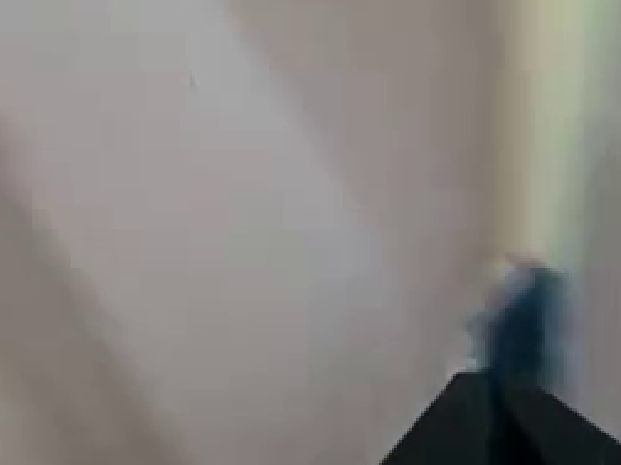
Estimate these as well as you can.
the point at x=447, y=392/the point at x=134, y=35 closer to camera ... point at x=447, y=392
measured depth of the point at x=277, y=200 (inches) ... 5
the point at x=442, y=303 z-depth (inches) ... 5
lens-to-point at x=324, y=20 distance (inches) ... 5
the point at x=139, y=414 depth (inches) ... 5
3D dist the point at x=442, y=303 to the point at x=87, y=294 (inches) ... 2
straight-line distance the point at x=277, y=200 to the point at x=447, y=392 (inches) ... 2
